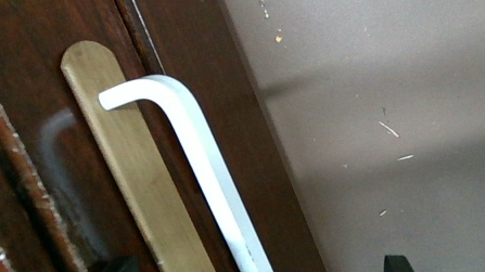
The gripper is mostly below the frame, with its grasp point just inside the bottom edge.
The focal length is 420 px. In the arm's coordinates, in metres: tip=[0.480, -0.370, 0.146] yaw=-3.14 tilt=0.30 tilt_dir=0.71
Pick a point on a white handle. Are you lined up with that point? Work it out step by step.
White handle: at (162, 90)
Going straight down, the gripper lands at: (261, 265)
Offset right in the picture ≈ -0.036 m
Offset up in the picture ≈ 0.069 m
Picture right, in the arm's axes = (cos(yaw), sin(yaw)) = (cos(-3.14), sin(-3.14)) = (-1.000, -0.002)
Picture up, in the arm's axes = (-sin(yaw), cos(yaw)) = (0.002, -1.000)
Move = offset right * picture right + offset up * picture up = -0.036 * (-1.000, -0.002) + 0.069 * (0.002, -1.000) = (0.036, -0.069) m
Goal = tip + move = (0.480, -0.370) + (0.036, -0.069) = (0.516, -0.439) m
Length of the move = sqrt(0.036^2 + (-0.069)^2) = 0.078 m
Lined up (within 0.02 m)? 0.078 >= 0.02, so no
